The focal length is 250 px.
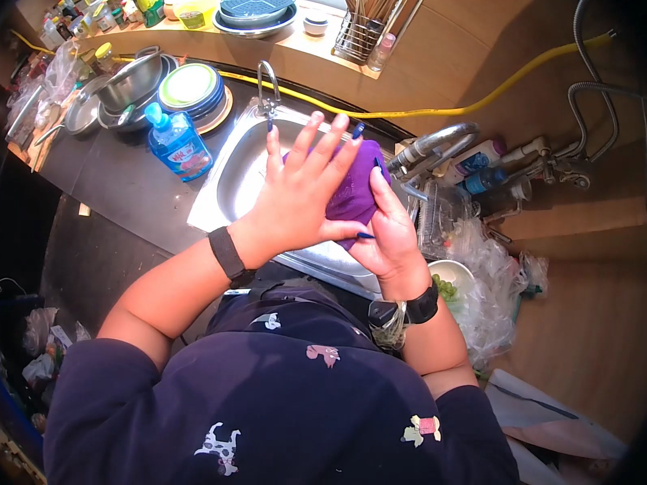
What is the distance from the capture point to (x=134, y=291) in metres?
0.22

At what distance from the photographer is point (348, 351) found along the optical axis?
0.25m

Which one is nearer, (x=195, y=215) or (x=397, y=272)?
(x=397, y=272)

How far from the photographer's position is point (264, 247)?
0.835ft

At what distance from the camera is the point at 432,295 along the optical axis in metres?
0.28

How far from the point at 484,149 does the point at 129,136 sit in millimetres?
1065

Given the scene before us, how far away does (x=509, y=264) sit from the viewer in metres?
0.55

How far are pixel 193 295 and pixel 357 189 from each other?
0.20 m

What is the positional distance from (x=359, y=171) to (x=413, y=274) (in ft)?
0.42

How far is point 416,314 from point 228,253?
8.77 inches

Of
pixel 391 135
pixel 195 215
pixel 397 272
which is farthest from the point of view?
pixel 391 135

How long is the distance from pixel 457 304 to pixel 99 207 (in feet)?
3.63

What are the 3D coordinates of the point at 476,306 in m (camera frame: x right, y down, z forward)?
(0.452, 0.185, 0.613)

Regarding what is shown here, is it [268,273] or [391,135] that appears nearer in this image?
[268,273]

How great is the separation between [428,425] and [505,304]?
0.65 metres

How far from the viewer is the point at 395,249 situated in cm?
25.1

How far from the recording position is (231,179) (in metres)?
0.64

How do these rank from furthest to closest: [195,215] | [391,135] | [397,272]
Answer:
[391,135] > [195,215] > [397,272]

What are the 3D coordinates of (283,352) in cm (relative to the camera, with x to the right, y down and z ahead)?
(-3.7, 10.4, 21.6)

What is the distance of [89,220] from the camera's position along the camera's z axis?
115.3 cm

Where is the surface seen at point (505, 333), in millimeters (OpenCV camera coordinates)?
(527, 257, 537)

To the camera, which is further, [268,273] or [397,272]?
[268,273]

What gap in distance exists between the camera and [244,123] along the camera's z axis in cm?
63.8
